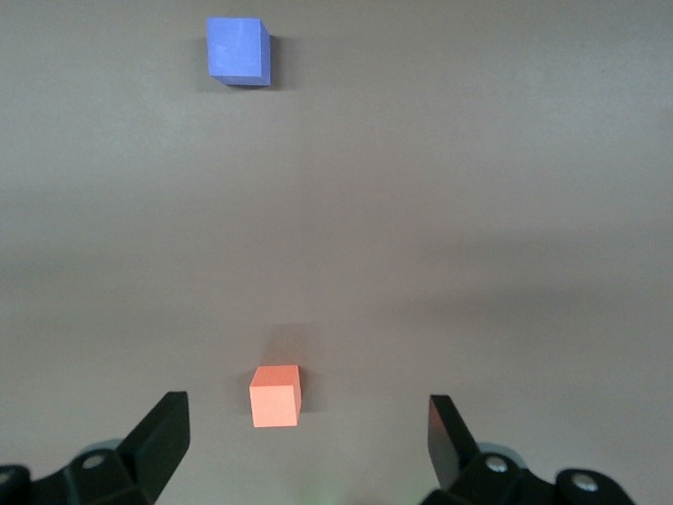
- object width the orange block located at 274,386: 6.7 centimeters
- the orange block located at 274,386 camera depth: 55.2 centimeters
